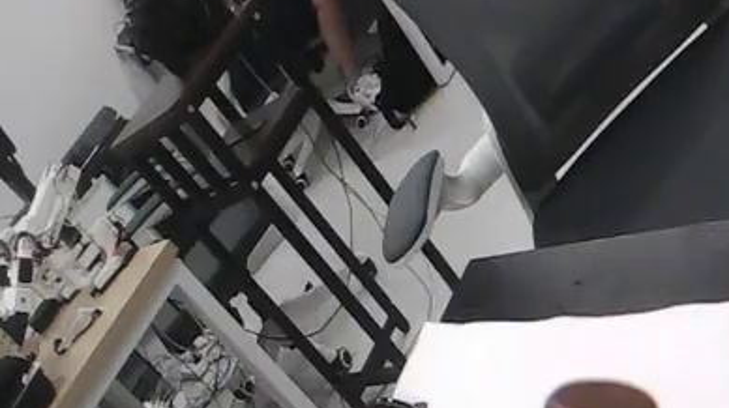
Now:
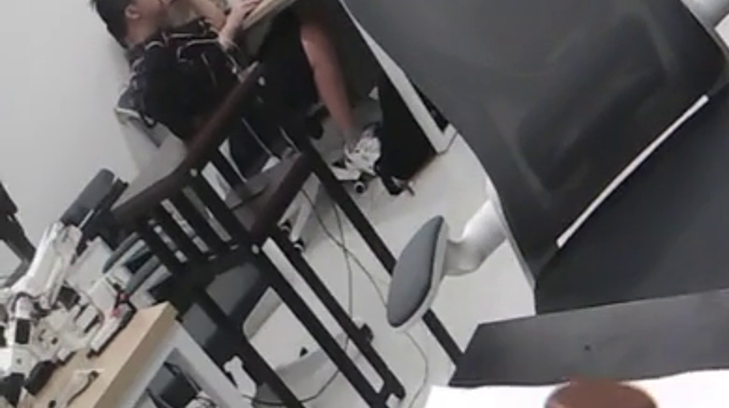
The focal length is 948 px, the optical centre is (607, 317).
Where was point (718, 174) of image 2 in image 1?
[716, 104]
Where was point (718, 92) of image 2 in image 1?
[717, 20]
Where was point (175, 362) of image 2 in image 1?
[178, 299]
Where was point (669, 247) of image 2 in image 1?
[667, 180]
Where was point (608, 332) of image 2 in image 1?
[597, 267]
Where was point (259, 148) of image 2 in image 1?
[258, 84]
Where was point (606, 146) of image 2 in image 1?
[602, 76]
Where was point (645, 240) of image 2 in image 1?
[643, 172]
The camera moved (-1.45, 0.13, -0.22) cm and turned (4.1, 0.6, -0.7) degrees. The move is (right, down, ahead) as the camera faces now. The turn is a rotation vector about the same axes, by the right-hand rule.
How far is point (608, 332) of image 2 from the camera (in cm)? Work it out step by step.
Match in image 1: (597, 267)
Lens distortion: small
Corrected for the turn = (597, 267) rotated by (-4.1, -0.6, 0.7) degrees = (587, 335)
Shift in x = 587 − 608 = -21 px
Pixels from centre = 587 − 607 = -20 px
Depth = (focal length × move right − pixels from centre × move ahead) / shift = (948 × (-1.45) − (-20) × (-0.22)) / (-21) = (-1374.6 − 4.4) / (-21) = -1379 / (-21) = 65.7 cm
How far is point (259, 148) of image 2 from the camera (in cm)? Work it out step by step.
Match in image 1: (258, 84)
Lens distortion: small
Corrected for the turn = (258, 84) rotated by (-4.1, -0.6, 0.7) degrees = (254, 150)
Shift in x = 254 − 259 = -5 px, too small to triangulate
Estimated depth ≈ 243.3 cm
